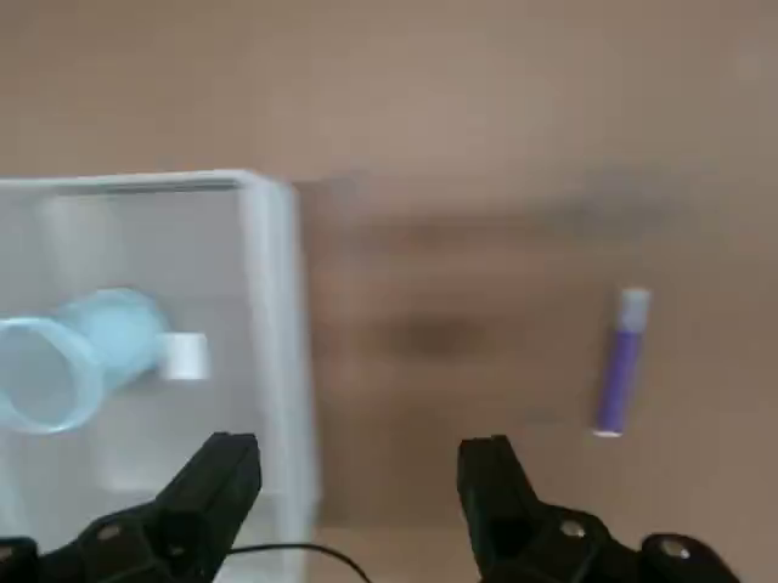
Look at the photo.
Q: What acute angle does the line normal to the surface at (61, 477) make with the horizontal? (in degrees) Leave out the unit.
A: 3
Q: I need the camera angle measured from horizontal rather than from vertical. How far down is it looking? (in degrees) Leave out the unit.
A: 75
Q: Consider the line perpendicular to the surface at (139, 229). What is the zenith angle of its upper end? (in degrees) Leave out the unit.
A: 0
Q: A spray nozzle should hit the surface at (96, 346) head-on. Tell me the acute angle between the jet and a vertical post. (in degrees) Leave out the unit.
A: 85
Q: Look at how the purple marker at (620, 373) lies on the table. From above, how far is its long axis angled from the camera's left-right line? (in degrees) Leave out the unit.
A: 86
